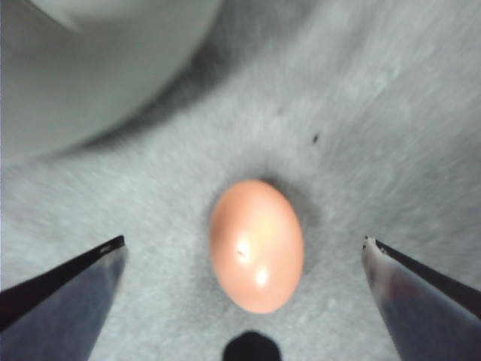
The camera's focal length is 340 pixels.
Teleop here, how wide is the egg so I can set the jaws? A rough figure will do.
4 cm
